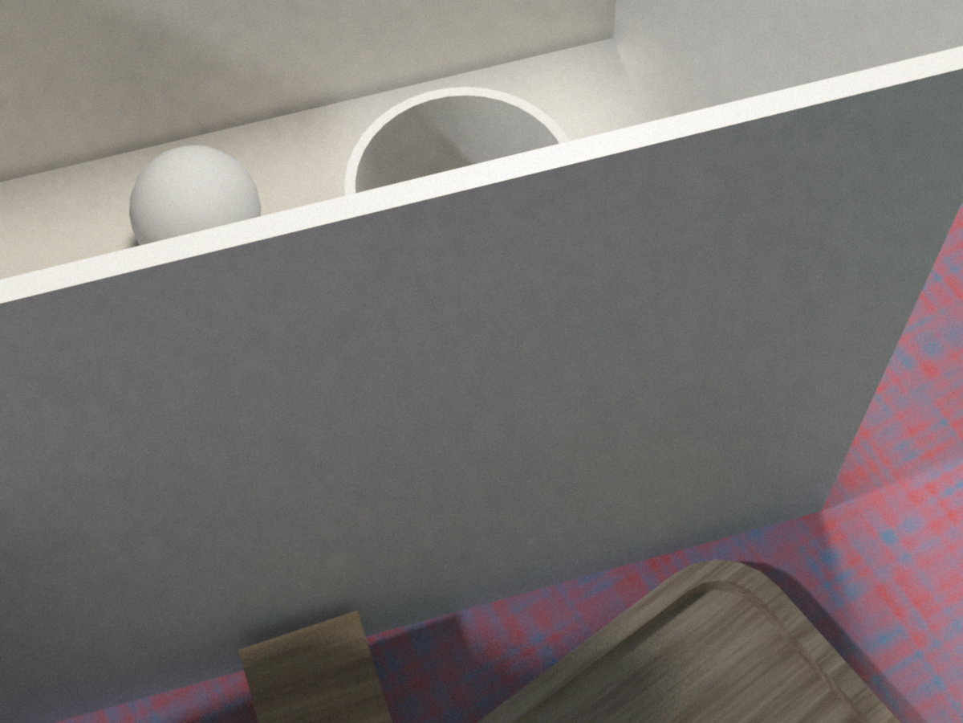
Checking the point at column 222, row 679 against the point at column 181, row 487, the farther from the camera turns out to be the point at column 222, row 679.
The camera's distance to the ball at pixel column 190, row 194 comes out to 481 mm.
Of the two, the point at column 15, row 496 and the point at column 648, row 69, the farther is the point at column 648, row 69.
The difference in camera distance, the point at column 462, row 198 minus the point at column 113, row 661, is -148 mm.
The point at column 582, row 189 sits 278 mm from the camera.
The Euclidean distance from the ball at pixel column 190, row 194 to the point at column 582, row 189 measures 232 mm.
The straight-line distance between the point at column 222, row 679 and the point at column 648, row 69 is 247 mm.
